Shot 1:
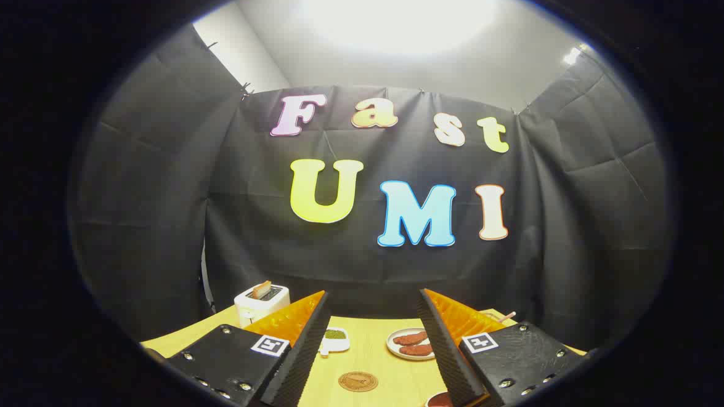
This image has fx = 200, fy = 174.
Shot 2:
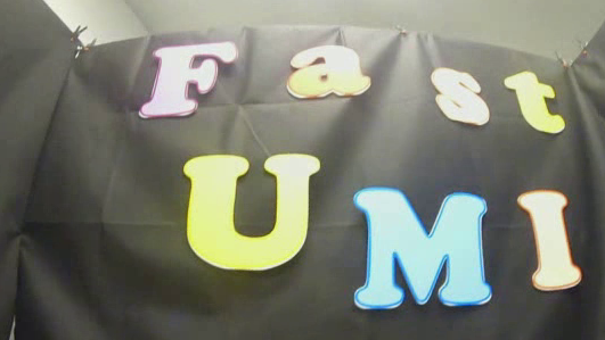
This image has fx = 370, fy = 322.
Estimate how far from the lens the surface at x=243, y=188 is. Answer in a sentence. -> The camera sees the surface at x=243, y=188 at a depth of 840mm.
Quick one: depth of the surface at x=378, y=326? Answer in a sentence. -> Relative to the camera, the surface at x=378, y=326 sits at a depth of 698mm.
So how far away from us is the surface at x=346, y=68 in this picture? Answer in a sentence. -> The estimated depth of the surface at x=346, y=68 from the camera is 1052mm.
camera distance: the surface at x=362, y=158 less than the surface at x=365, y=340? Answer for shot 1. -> no
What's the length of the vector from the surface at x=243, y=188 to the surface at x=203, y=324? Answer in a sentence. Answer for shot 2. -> Going straight from the surface at x=243, y=188 to the surface at x=203, y=324 covers 358mm.
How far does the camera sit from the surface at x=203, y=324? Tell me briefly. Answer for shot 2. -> The surface at x=203, y=324 appears at a camera distance of 681mm.
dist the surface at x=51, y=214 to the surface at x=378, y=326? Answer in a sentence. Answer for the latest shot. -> Measured in 3D, the distance from the surface at x=51, y=214 to the surface at x=378, y=326 is 843mm.
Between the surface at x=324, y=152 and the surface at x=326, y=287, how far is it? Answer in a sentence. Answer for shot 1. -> The 3D distance between the surface at x=326, y=287 and the surface at x=324, y=152 comes to 653mm.
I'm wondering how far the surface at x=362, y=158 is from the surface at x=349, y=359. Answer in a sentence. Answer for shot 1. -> The actual distance between the surface at x=349, y=359 and the surface at x=362, y=158 is close to 844mm.
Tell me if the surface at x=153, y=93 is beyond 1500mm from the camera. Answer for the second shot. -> no
